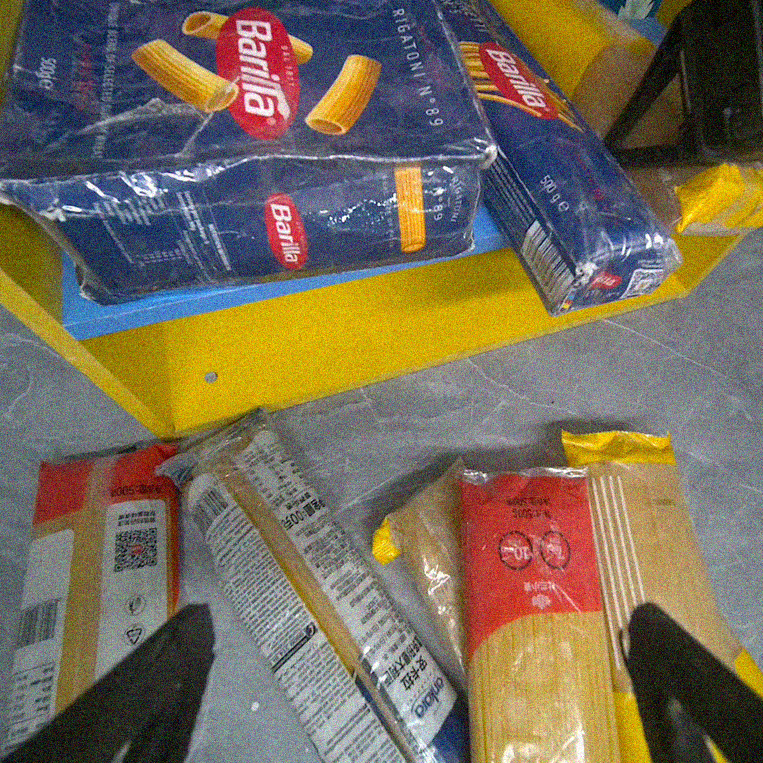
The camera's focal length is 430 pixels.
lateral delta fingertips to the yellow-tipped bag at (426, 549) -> right by 4 mm
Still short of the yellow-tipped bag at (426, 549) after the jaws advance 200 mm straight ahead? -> no
